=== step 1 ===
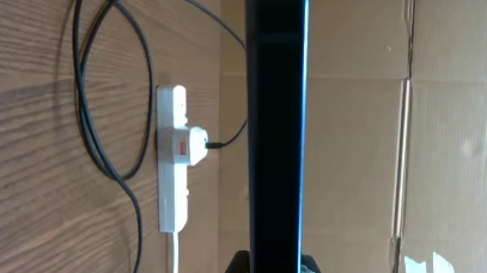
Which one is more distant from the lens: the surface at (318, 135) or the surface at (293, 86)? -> The surface at (318, 135).
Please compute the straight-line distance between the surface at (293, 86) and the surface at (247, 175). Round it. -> About 35in.
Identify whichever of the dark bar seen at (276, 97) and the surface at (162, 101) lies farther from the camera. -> The surface at (162, 101).
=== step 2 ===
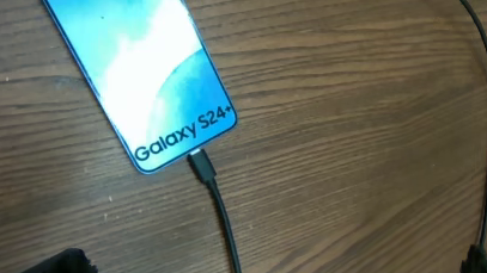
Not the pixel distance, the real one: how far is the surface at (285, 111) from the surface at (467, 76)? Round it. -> About 9in.
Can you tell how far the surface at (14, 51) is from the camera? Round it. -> About 9in.
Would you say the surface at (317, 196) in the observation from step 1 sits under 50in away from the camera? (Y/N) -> Y.
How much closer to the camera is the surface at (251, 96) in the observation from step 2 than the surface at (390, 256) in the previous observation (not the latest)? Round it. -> 25in.
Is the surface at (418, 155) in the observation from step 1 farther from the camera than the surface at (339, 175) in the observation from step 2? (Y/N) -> Y.
